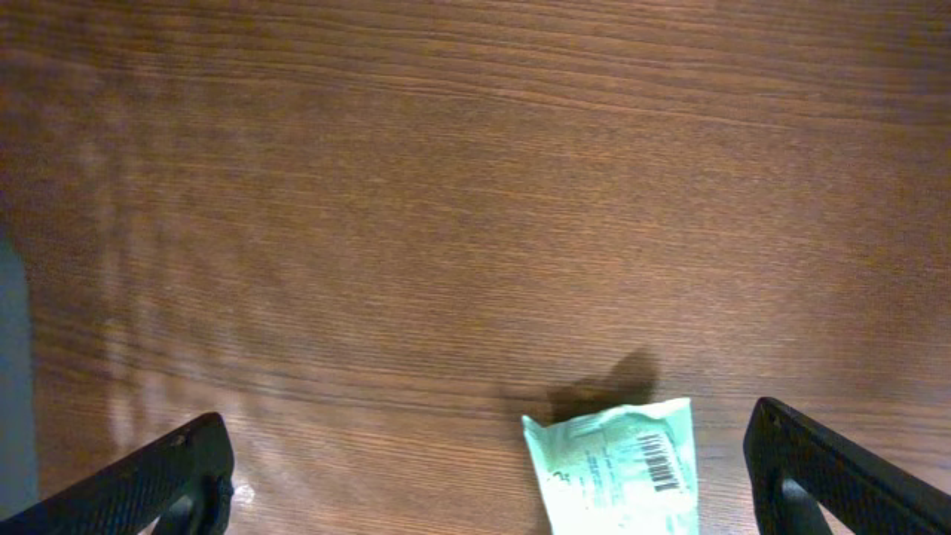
To bring the barcode near x=656, y=443 to the horizontal middle of the image, push it to the left.
Gripper direction (vertical, image) to get closer to the barcode near x=656, y=443: down.
The sideways direction that takes the gripper away from the pale green printed packet near x=612, y=458 is left.
best vertical move in the frame to get closer to the pale green printed packet near x=612, y=458: down
